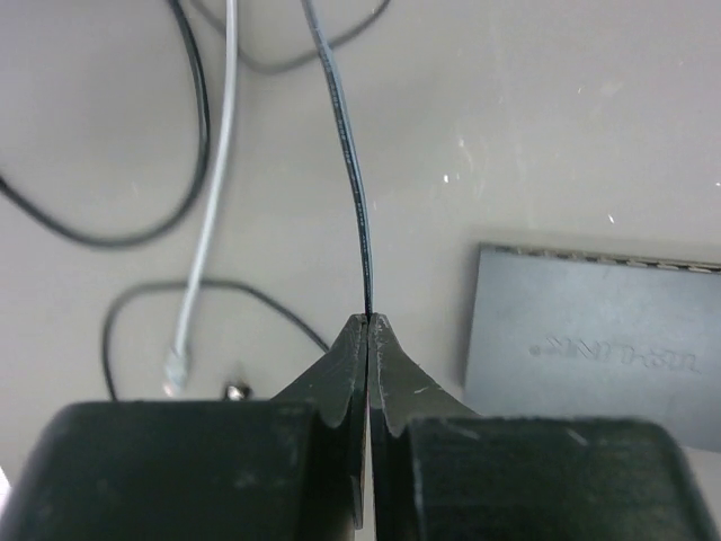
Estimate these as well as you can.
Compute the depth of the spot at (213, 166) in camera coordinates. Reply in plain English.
From where the picture was taken, the spot at (213, 166) is about 28.7 cm away.
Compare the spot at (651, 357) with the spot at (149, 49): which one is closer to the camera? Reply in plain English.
Comparing the spot at (651, 357) with the spot at (149, 49), the nearer to the camera is the spot at (651, 357).
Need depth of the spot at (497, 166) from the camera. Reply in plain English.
As far as I can tell, the spot at (497, 166) is 24.8 cm from the camera.
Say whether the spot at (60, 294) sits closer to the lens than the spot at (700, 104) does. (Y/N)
N
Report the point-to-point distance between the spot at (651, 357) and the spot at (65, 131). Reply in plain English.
The distance from the spot at (651, 357) to the spot at (65, 131) is 39.8 cm.
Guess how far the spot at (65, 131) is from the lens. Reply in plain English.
The spot at (65, 131) sits 30.5 cm from the camera.
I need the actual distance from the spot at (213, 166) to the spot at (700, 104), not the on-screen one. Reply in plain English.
The estimated distance from the spot at (700, 104) to the spot at (213, 166) is 27.6 cm.
